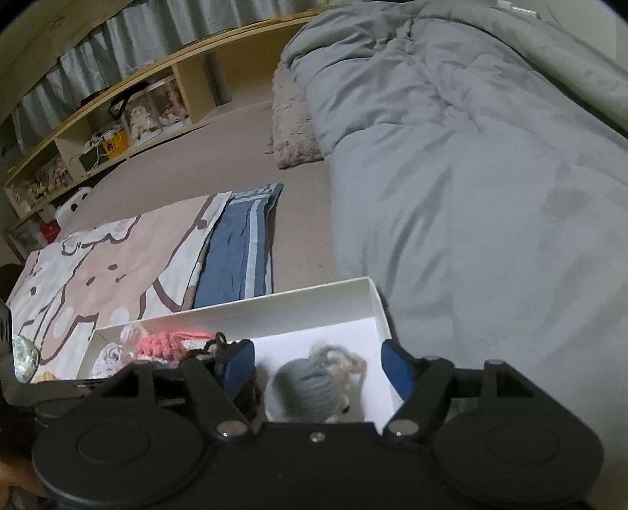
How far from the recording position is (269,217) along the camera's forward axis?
450 mm

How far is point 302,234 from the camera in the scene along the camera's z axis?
15.87 inches

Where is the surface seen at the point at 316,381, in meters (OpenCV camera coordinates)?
(-0.003, 0.062, 0.158)

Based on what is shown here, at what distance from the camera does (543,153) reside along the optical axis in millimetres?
152

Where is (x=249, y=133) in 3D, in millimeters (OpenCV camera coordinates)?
(-201, -389, 736)

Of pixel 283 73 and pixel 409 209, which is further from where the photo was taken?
pixel 283 73

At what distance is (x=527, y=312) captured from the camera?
11.3cm

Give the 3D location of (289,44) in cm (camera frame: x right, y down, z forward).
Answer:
(-6.8, -48.6, 48.3)

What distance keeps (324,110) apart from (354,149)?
0.415ft

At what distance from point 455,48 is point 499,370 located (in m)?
0.461

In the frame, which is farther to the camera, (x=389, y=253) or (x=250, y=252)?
(x=250, y=252)

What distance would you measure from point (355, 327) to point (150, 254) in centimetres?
34.6

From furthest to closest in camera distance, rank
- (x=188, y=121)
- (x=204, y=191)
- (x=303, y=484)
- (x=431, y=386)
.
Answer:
(x=188, y=121), (x=204, y=191), (x=431, y=386), (x=303, y=484)

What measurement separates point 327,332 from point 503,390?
0.190m

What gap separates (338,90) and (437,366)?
43.9 cm

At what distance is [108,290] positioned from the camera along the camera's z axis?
37.7 centimetres

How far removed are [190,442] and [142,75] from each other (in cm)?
114.2

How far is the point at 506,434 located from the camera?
0.046 meters

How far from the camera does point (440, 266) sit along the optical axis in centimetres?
18.3

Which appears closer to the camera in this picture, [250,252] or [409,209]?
[409,209]

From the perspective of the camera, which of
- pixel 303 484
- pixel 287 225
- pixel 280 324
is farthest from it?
pixel 287 225

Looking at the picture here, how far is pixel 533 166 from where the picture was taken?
0.149 m

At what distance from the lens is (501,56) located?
28.6cm
